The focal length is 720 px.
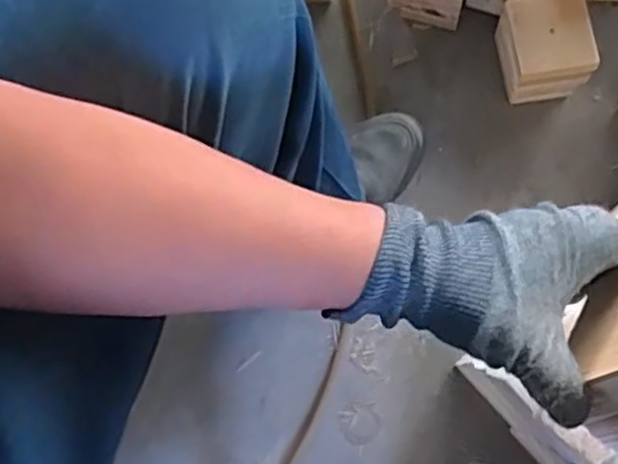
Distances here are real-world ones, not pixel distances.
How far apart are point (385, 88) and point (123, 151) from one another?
58.1 centimetres

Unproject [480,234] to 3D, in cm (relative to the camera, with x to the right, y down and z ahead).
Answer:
(9.4, 0.2, 38.3)

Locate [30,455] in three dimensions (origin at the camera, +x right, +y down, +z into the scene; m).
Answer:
(-0.134, 0.109, 0.383)

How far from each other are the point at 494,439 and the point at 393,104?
1.335ft

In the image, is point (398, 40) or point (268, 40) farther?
point (398, 40)

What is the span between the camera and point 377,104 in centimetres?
87.2

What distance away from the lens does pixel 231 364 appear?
820mm

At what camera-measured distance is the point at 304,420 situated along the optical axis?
813 mm

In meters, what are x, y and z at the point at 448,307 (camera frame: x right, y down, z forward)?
(0.072, 0.039, 0.368)

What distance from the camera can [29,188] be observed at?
31.4 cm

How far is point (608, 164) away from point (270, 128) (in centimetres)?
56.9

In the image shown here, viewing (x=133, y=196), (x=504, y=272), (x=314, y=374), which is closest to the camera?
(x=133, y=196)

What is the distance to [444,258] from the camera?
37.3 centimetres

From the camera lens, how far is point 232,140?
40.2cm

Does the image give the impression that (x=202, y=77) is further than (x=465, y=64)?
No

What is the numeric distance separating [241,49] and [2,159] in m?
0.128

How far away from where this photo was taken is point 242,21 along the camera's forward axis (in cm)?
37.1

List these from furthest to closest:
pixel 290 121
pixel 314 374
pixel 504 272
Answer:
pixel 314 374 > pixel 290 121 > pixel 504 272

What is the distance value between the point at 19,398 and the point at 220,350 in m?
0.440

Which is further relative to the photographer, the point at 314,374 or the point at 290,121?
the point at 314,374

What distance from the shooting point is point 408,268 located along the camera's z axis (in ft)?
1.211

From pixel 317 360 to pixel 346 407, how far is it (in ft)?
0.201

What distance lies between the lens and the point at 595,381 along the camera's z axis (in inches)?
14.35
